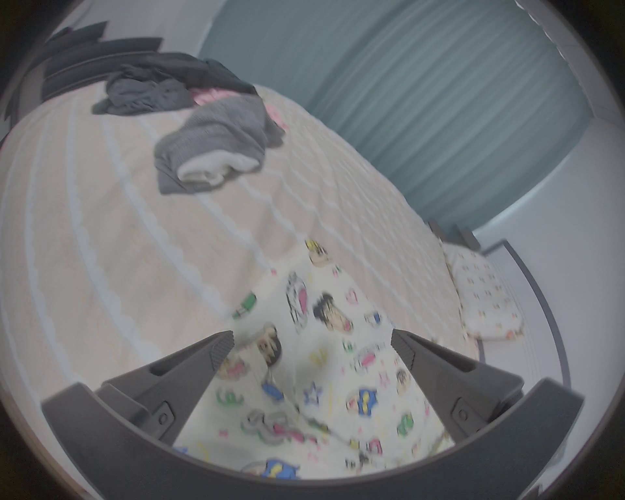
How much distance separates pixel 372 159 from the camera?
1.189 m

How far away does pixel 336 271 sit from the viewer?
0.803 feet

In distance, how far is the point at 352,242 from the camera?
335mm

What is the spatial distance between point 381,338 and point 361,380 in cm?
7.0

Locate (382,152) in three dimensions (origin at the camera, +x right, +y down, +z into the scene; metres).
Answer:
(0.552, -0.751, 1.123)

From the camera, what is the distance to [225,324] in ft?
0.454

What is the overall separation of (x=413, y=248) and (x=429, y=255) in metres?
0.195

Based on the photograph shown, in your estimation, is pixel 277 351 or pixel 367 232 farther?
pixel 367 232

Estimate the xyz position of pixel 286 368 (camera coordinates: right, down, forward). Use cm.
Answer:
(-2.0, 10.0, 12.5)

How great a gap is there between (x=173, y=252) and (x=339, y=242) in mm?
255

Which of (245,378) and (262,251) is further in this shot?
(262,251)

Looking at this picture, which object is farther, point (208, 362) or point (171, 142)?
point (171, 142)

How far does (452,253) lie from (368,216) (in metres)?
0.830

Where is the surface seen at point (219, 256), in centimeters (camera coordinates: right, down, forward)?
(-10.0, 0.7, 17.2)

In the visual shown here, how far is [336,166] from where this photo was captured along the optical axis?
1.816ft

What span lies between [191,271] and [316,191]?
11.64 inches

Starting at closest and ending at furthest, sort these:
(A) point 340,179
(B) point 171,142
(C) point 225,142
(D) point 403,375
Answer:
(B) point 171,142 < (C) point 225,142 < (D) point 403,375 < (A) point 340,179

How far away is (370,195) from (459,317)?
652 millimetres

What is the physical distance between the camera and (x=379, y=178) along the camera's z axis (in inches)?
33.41

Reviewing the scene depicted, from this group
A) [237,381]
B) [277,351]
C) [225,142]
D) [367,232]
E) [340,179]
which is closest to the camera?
[237,381]

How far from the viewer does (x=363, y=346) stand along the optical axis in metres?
0.206

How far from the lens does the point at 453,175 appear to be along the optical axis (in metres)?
1.003

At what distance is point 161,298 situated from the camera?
0.118 meters
